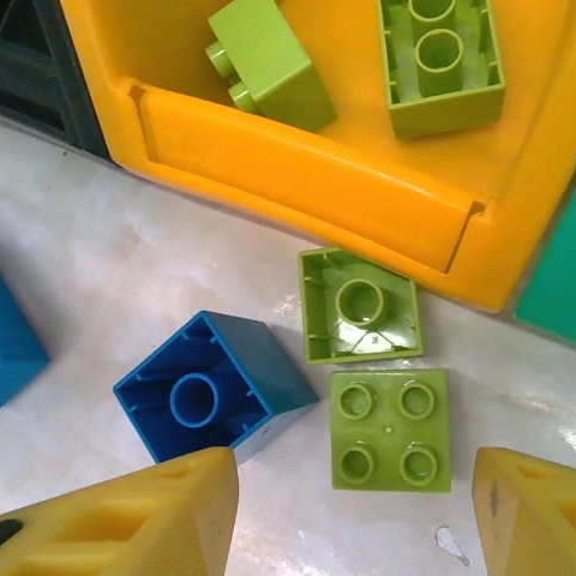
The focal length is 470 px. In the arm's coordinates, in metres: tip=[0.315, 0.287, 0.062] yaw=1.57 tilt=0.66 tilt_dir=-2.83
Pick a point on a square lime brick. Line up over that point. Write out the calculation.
Square lime brick: pixel (391, 441)
Spot straight below the gripper: (383, 447)
Offset right in the image ≈ 0.002 m
Offset up in the image ≈ 0.002 m
Image right, in the arm's axes = (cos(yaw), sin(yaw)) = (cos(1.57), sin(1.57)) = (0.001, 1.000)
Image up, in the arm's axes = (-sin(yaw), cos(yaw)) = (-1.000, 0.001)
Move = offset right × image right + offset up × image up = 0.002 × (0.001, 1.000) + 0.002 × (-1.000, 0.001) = (-0.002, 0.002) m
Goal = tip + move = (0.315, 0.287) + (-0.002, 0.002) = (0.313, 0.289) m
Distance to move = √((-0.002)² + 0.002²) = 0.003 m
Already lined up (within 0.02 m)? 0.003 < 0.02, so yes
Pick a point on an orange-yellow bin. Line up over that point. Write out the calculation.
Orange-yellow bin: pixel (453, 209)
Spot straight below the gripper: (383, 447)
Offset right in the image ≈ 0.021 m
Offset up in the image ≈ 0.055 m
Image right, in the arm's axes = (cos(yaw), sin(yaw)) = (cos(1.57), sin(1.57)) = (0.001, 1.000)
Image up, in the arm's axes = (-sin(yaw), cos(yaw)) = (-1.000, 0.001)
Move = offset right × image right + offset up × image up = 0.021 × (0.001, 1.000) + 0.055 × (-1.000, 0.001) = (-0.055, 0.021) m
Goal = tip + move = (0.315, 0.287) + (-0.055, 0.021) = (0.260, 0.308) m
Distance to move = √((-0.055)² + 0.021²) = 0.059 m
Already lined up (within 0.02 m)? 0.059 ≥ 0.02, so no
